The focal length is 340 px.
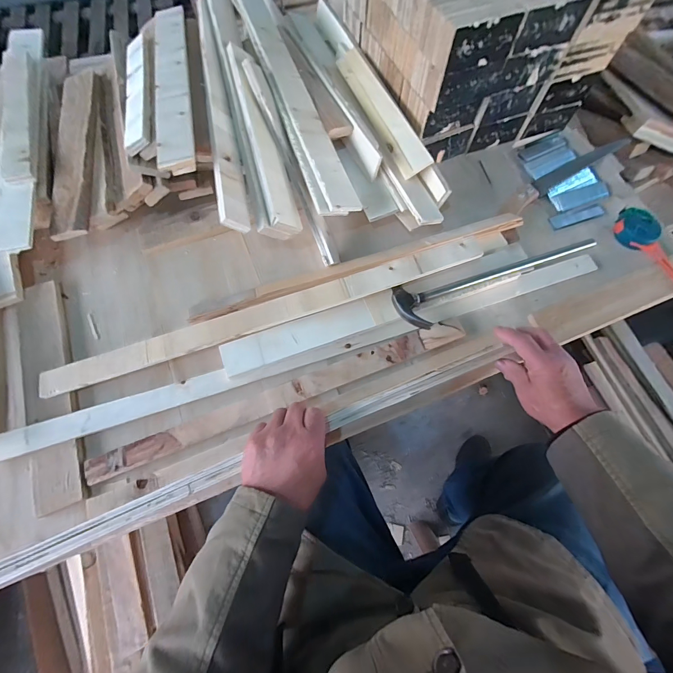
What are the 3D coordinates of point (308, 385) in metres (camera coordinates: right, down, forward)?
(-0.040, 0.071, 0.493)

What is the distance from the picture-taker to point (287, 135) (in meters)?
0.572

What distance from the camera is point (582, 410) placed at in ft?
1.310

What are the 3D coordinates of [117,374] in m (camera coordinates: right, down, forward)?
(-0.314, 0.055, 0.485)

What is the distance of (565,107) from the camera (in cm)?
67.7

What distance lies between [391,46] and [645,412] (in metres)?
1.088

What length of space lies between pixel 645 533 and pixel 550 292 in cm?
35.6

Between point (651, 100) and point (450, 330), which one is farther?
point (651, 100)

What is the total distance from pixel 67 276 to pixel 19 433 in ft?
0.857

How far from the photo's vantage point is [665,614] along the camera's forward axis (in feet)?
0.996

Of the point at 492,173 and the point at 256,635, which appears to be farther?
the point at 492,173

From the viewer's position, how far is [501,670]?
0.261 metres

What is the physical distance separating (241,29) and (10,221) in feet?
1.894

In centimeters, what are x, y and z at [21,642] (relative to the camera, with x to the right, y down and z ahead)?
(-75.6, 73.6, 81.4)

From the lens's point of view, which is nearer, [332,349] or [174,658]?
[174,658]

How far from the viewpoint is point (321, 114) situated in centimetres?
60.7

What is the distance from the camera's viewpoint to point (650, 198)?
103.8cm

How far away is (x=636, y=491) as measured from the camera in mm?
341

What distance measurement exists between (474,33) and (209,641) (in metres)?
0.777

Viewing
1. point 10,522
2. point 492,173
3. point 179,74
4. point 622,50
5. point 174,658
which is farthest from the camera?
point 622,50

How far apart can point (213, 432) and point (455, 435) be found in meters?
0.799

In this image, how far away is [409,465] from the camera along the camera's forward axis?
3.311 ft

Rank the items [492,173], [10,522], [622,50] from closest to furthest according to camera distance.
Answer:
[10,522] < [492,173] < [622,50]
